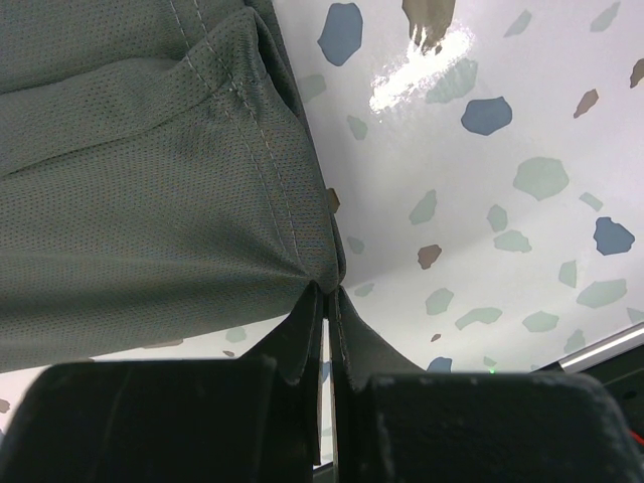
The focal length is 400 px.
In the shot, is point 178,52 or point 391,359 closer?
point 391,359

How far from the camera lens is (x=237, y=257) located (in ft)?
0.462

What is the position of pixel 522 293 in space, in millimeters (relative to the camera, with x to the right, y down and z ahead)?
(79, 19, 162)

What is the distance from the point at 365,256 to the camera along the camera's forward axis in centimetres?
14.9

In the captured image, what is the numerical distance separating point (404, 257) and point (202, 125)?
0.084 meters

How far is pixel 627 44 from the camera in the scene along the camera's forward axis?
0.376 ft

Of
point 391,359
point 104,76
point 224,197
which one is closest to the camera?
point 391,359

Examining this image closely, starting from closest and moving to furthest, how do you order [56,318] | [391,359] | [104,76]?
1. [391,359]
2. [104,76]
3. [56,318]

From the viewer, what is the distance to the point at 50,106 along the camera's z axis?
0.368ft

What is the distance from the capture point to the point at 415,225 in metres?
0.143

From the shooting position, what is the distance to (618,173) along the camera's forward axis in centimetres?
13.6

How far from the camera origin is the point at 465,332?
17.2 centimetres

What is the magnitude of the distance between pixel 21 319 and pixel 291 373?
13.9 cm

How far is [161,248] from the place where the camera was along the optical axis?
13.7 cm

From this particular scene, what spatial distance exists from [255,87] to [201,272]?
6.9cm

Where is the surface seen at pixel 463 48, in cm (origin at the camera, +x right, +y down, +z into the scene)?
(3.8, -5.7, 11.3)

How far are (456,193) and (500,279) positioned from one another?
4.5cm

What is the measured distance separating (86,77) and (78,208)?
0.042 meters

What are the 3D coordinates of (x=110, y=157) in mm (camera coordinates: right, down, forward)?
(-68, -28, 121)

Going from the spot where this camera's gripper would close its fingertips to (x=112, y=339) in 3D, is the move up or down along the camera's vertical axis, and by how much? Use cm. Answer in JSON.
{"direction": "down", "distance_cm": 1.9}

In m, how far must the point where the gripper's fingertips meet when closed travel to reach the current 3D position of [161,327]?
0.068

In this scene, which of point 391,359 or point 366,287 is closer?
point 391,359

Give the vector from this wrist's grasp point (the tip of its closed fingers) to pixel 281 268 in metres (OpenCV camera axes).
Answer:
(-0.016, -0.011, -0.006)

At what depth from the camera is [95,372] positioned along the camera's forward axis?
0.033 meters

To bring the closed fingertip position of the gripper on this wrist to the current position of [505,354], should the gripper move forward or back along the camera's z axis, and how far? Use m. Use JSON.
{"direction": "forward", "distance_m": 0.031}

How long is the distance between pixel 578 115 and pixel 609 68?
1.4cm

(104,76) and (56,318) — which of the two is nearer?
(104,76)
